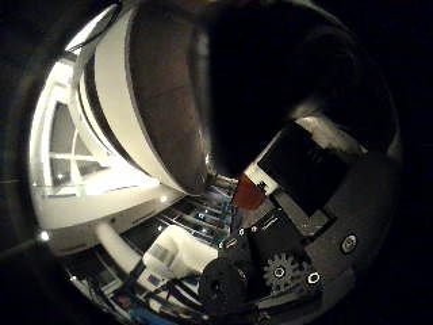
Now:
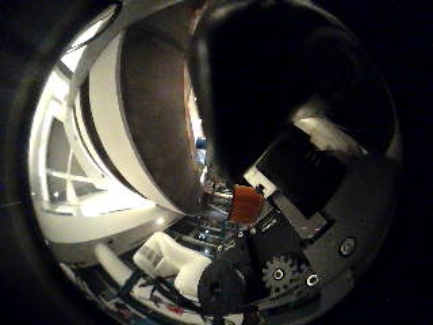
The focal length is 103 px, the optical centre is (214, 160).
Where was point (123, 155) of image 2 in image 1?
[129, 131]
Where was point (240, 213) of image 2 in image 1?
[241, 200]
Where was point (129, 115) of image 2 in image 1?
[138, 92]
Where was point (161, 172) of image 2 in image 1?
[168, 151]
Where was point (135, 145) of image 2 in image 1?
[143, 122]
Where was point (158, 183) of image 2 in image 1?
[164, 162]
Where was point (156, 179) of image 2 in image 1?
[162, 158]
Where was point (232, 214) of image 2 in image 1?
[233, 200]
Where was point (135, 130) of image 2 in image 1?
[143, 105]
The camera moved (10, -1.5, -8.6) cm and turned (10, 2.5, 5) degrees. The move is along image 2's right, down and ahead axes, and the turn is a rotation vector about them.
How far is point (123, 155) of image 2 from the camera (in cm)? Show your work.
In image 1: (129, 131)
Lens distortion: too large to triangulate
Depth: about 145.0 cm
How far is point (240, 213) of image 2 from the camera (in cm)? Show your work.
In image 1: (241, 200)
Lens distortion: too large to triangulate
Depth: about 266.7 cm
